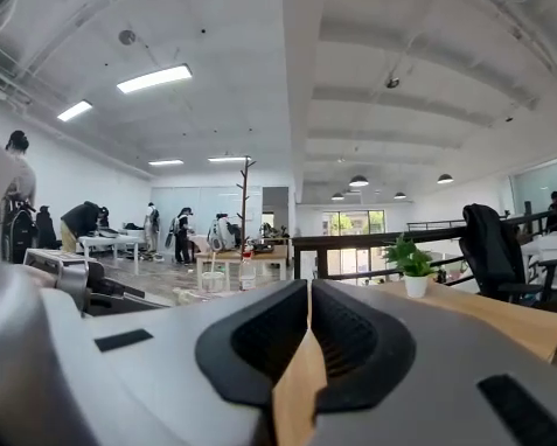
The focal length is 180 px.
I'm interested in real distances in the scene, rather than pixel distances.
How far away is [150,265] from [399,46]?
6.577 meters

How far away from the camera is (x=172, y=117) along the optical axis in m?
3.712

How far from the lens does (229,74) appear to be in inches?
96.22

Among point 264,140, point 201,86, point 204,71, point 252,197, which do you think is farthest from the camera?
point 252,197

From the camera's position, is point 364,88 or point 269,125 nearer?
point 364,88

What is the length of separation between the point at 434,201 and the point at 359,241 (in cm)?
625.8

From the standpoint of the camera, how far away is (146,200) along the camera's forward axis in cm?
572.1

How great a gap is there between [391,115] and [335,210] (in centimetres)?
341.5

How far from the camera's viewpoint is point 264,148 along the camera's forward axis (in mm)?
5466

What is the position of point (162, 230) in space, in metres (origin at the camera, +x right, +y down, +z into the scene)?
(-3.900, 0.348, 5.672)

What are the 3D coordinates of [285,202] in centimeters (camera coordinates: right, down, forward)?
(22.1, -65.9, 573.5)

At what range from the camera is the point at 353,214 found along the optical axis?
18.372 ft

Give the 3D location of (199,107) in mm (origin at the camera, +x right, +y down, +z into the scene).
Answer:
(-1899, -2502, 3409)

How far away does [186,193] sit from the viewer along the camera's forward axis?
5760 mm

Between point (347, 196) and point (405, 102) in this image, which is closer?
point (405, 102)

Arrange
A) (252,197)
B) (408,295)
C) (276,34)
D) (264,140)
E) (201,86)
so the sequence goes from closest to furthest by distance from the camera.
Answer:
(408,295) < (276,34) < (201,86) < (264,140) < (252,197)

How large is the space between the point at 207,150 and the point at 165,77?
13.837 ft

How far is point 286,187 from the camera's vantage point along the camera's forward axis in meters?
5.657

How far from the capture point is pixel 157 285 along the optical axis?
9.101 ft

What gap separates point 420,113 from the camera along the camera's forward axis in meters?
2.776

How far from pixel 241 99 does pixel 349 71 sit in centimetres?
223.8

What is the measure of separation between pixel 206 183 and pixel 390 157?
20.356 ft

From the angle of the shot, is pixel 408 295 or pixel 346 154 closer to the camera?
pixel 408 295
